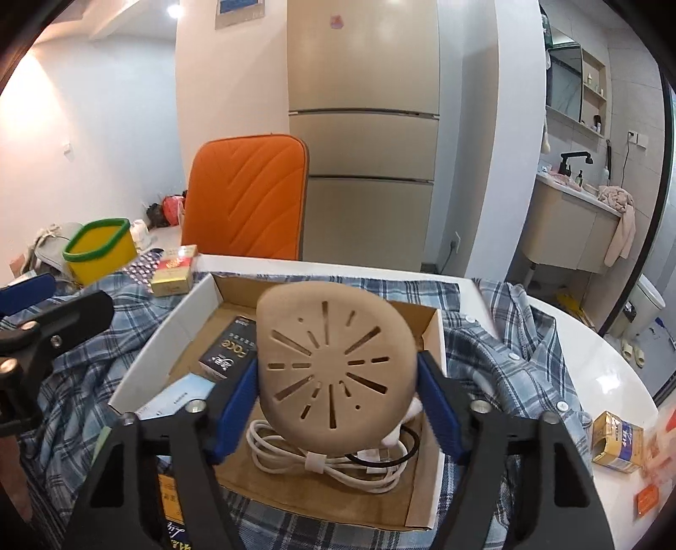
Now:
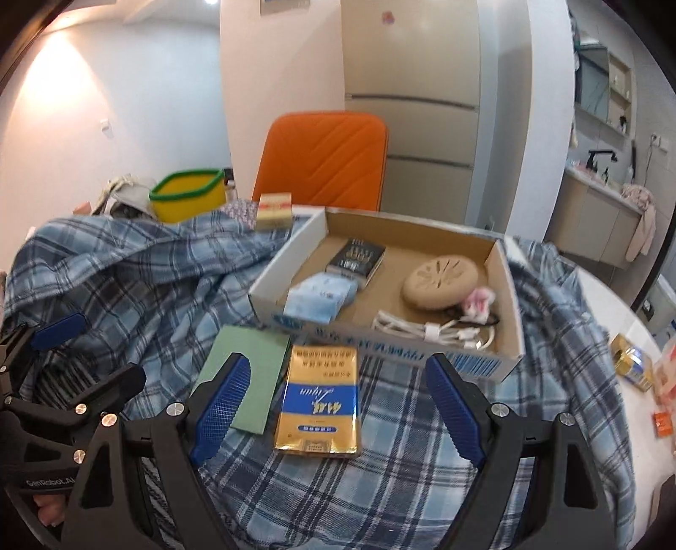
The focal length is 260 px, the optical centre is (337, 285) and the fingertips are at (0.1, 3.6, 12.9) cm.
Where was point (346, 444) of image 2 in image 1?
out of view
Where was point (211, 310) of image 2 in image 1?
[94, 408]
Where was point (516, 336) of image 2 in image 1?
[431, 496]
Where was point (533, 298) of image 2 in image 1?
[486, 396]
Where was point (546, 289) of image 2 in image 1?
[507, 382]
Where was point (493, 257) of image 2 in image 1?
[432, 332]
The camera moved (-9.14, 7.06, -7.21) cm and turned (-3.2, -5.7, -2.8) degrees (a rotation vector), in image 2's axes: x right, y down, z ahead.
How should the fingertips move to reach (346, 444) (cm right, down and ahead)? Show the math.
Same point in image 1: out of view, so can't triangulate
Depth ~ 14.2 cm
Right of the camera ~ 0.5 cm
Down from the camera ~ 10.0 cm
Offset = (right, down, depth) - fingertips = (0.5, 10.0, 14.2) - (0.1, 3.6, 12.9) = (0.4, 6.4, 1.3) cm
Would closing now pinch that exact spot? no
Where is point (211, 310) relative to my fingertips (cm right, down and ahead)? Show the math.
Same point in image 1: (94, 408)
Lens distortion: too large to triangulate
Depth ~ 24.1 cm
Right of the camera ~ -12.9 cm
Down from the camera ~ 2.6 cm
Offset = (right, down, depth) - fingertips = (-12.9, 2.6, 24.1) - (0.1, 3.6, 12.9) = (-13.0, -1.0, 11.2) cm
Would closing now pinch that exact spot? no
